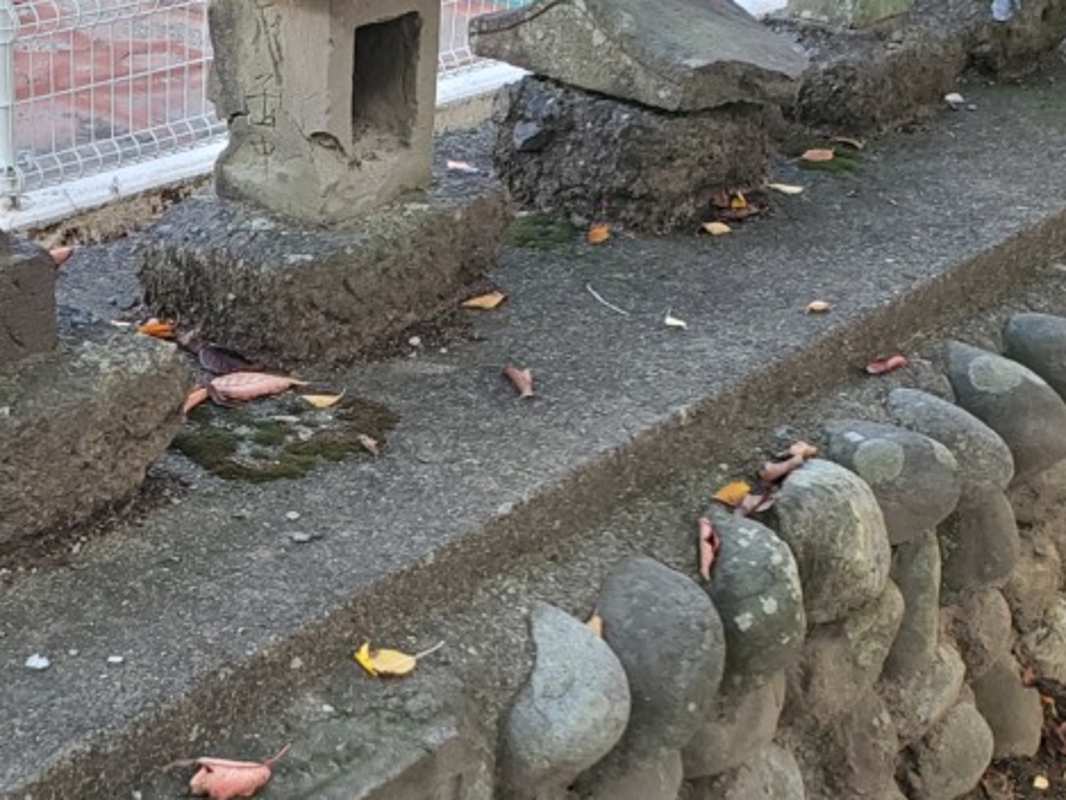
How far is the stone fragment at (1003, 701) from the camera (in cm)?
262.4
